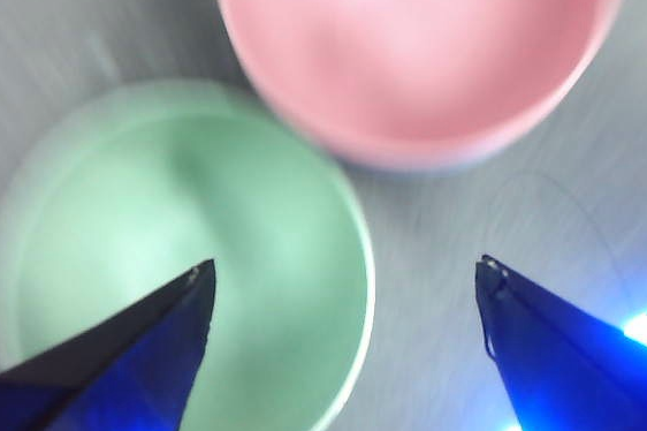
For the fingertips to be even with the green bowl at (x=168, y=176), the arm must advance 12.8 cm.
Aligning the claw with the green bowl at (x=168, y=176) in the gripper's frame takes 8.9 cm to the left and 2.3 cm down.
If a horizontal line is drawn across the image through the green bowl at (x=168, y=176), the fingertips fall below it.
